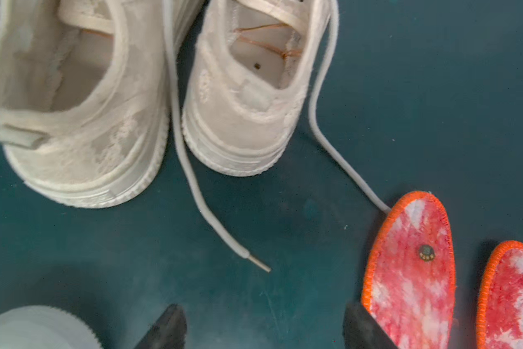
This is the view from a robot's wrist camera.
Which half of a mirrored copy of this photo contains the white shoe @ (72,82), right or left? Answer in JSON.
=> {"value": "right"}
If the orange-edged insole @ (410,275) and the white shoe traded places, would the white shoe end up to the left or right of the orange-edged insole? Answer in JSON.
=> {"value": "right"}
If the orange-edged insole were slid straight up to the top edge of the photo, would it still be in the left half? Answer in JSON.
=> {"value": "no"}
